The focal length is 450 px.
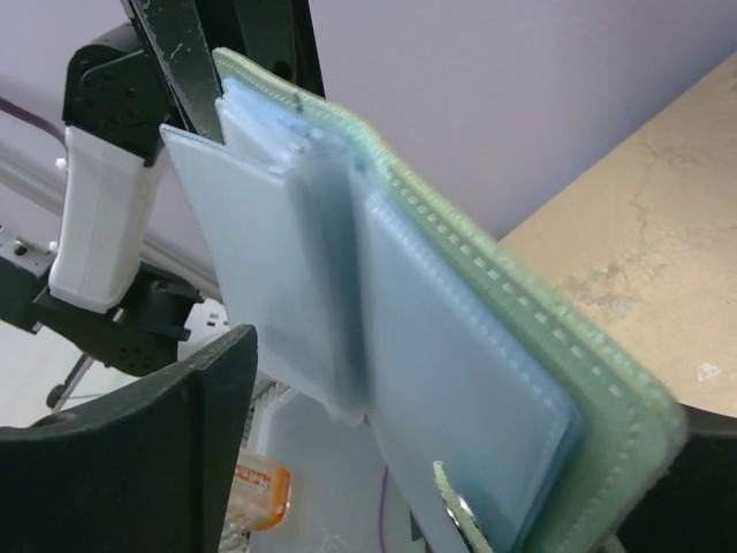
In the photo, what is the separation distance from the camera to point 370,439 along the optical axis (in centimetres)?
66.7

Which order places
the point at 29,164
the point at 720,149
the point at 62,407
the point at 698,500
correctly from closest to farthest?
1. the point at 698,500
2. the point at 720,149
3. the point at 29,164
4. the point at 62,407

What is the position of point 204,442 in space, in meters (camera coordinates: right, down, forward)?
(-0.040, 0.037, 0.104)

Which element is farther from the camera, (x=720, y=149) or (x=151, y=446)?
(x=720, y=149)

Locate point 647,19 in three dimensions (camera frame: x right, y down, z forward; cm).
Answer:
(33.3, -32.3, 54.7)

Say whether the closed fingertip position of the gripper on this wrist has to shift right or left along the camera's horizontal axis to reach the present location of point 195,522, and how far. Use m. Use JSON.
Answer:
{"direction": "left", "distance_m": 0.039}

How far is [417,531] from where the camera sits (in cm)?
50.8

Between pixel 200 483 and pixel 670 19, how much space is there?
27.67 inches

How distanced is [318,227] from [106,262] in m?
0.34

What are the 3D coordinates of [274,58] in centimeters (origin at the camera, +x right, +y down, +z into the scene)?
(-4.0, -8.8, 17.6)

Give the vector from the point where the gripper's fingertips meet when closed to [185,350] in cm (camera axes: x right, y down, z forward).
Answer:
(-18.0, 4.9, 27.8)

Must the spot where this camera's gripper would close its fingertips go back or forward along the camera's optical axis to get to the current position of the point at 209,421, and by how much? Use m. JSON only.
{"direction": "back", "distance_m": 0.042}

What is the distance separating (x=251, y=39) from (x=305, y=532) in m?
0.68

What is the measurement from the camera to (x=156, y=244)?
2.401 feet

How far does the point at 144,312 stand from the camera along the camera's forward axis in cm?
41.7

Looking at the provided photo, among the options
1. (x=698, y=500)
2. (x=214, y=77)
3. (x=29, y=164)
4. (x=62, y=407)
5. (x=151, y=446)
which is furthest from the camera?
(x=62, y=407)

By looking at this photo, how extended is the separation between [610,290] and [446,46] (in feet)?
1.17

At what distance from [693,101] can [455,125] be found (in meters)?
0.29

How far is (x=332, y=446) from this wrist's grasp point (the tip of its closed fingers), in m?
0.64

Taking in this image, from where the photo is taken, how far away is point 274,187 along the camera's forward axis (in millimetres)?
105

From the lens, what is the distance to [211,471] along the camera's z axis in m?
0.11

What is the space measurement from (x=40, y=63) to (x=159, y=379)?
0.66 m

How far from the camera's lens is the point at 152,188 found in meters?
0.34

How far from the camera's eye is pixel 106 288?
1.267 ft

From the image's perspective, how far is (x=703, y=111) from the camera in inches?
20.63

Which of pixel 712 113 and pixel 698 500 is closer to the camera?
pixel 698 500
